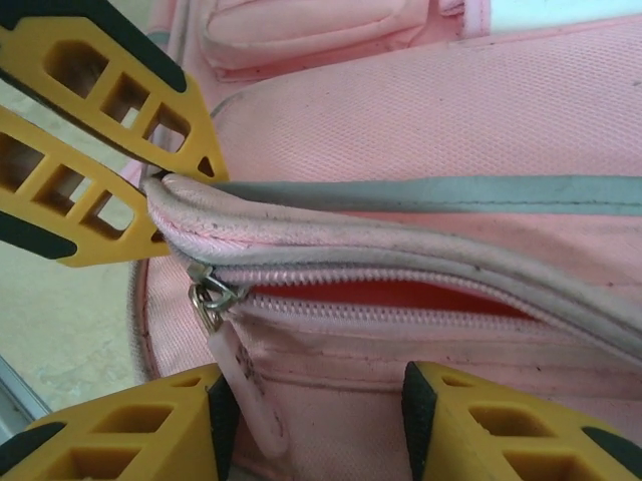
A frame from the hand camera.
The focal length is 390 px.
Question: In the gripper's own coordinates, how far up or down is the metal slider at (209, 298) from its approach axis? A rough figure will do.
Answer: You'd move 2 cm up.

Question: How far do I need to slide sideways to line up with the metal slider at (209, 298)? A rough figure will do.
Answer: 3 cm left, more or less.

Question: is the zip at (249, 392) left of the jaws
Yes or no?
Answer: Yes.

